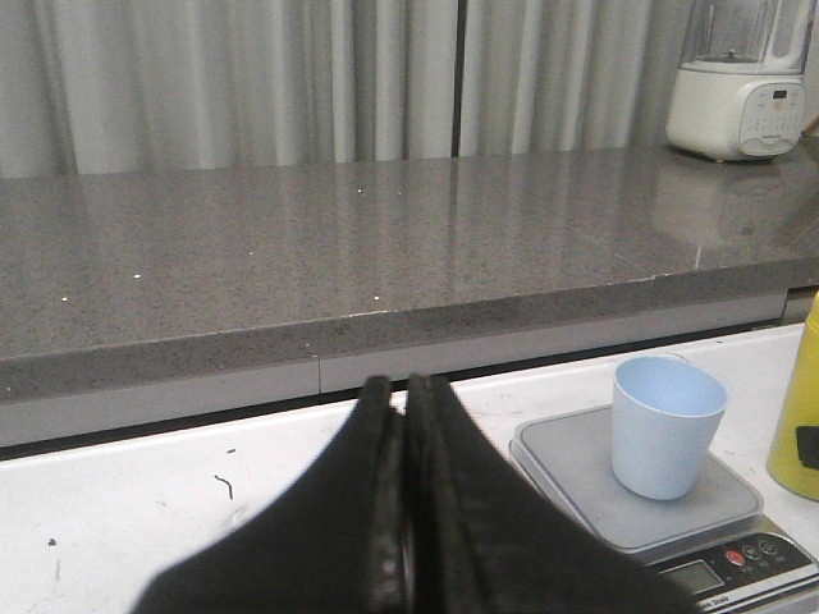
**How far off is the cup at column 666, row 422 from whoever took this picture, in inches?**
Depth: 16.4 in.

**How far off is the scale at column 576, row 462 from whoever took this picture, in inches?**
Depth: 19.5 in.

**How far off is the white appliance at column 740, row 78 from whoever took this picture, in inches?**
Depth: 45.5 in.

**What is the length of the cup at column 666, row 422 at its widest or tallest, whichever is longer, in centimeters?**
close to 10.3 cm

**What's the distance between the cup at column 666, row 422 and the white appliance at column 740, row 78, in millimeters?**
Looks like 972 mm.

